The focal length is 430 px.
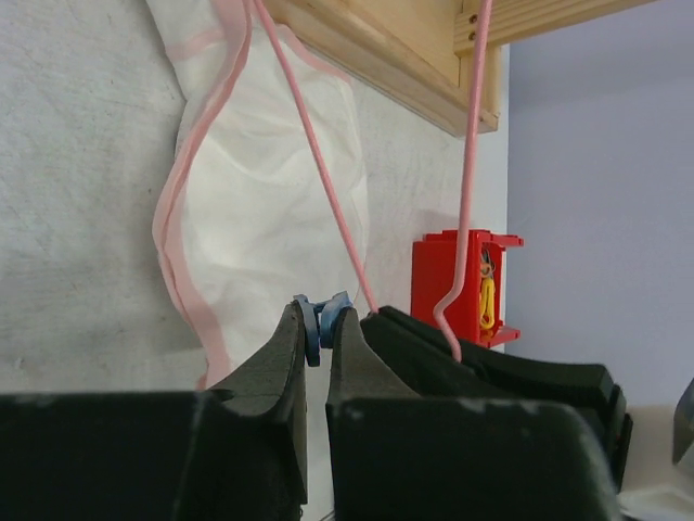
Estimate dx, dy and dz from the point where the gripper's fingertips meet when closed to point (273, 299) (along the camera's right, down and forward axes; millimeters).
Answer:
(-47, 7, 164)

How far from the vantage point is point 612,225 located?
0.655 metres

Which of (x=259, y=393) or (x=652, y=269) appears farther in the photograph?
(x=652, y=269)

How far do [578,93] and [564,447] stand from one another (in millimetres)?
795

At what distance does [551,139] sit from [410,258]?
41.8cm

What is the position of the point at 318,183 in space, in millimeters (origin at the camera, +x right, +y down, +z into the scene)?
(-21, -66, 346)

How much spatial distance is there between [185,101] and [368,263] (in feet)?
0.697

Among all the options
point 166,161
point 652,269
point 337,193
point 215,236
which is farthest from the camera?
point 652,269

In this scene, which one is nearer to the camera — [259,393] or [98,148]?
[259,393]

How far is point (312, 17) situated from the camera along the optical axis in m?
0.289

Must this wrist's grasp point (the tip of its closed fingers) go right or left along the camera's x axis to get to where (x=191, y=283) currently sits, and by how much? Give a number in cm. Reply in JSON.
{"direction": "left", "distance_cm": 8.8}

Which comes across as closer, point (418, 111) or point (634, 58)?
point (418, 111)

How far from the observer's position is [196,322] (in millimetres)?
253

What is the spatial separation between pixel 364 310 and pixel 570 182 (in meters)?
0.487

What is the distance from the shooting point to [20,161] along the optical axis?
19.4 cm

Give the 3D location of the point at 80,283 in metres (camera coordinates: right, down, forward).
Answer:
(-0.134, 0.009, 0.215)

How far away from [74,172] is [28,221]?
0.106 feet

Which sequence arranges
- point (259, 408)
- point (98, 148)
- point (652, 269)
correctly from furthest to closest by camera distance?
point (652, 269) > point (98, 148) > point (259, 408)

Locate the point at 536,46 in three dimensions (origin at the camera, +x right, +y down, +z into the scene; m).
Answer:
(0.325, -0.371, 0.715)

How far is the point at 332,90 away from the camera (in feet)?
1.164

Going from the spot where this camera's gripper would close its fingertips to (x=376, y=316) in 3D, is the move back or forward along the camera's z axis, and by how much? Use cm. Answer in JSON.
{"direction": "forward", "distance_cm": 8.7}

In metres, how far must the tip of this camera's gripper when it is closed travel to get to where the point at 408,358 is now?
0.087

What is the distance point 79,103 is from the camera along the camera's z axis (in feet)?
0.694

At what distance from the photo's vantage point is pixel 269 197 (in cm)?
30.8

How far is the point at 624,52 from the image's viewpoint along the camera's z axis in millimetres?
638

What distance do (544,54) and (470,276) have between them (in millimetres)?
515

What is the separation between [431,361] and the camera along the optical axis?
213mm
